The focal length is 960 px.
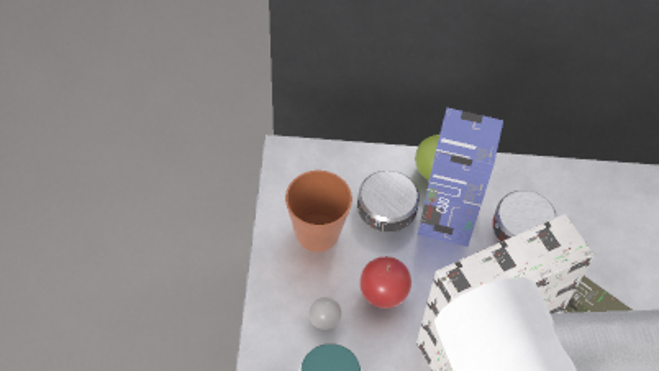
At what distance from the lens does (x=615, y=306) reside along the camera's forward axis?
1.239 metres

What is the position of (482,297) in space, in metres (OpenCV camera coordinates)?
(0.108, 0.079, 0.671)

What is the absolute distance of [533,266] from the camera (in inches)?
42.77

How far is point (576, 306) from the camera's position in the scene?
1248 mm

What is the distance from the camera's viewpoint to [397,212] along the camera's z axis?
4.324ft

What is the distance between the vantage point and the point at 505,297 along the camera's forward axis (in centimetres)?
66.9

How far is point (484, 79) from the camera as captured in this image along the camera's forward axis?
1571mm

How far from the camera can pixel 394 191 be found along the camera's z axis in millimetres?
1337

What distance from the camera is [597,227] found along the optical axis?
1.356 metres

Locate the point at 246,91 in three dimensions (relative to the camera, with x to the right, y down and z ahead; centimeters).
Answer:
(-19.8, -22.5, 234.5)

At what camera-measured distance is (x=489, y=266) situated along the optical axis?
108.5 centimetres
